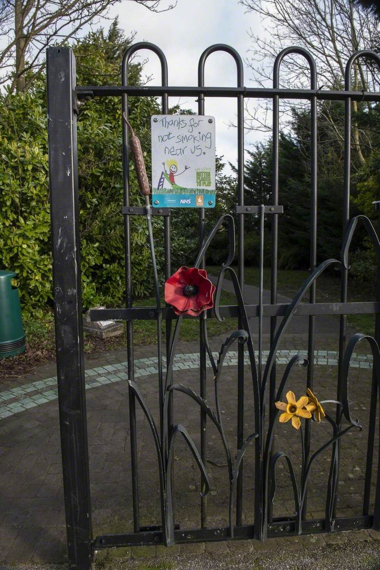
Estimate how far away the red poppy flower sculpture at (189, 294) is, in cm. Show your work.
Endpoints: (164, 291), (215, 291)
Physical size ≈ 21.4 cm
Size in pixels = 215 - 164 = 51 px
Focal length ≈ 430 px
Distance from the camera = focal length · physical size / size in pixels = 430 · 21.4 / 51 = 180.4 cm
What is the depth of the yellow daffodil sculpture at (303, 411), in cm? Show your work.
Endpoints: (278, 420), (321, 405)
Physical size ≈ 20.4 cm
Size in pixels = √((321 - 278)² + (420 - 405)²) = 46 px
Distance from the camera = focal length · physical size / size in pixels = 430 · 20.4 / 46 = 190.7 cm
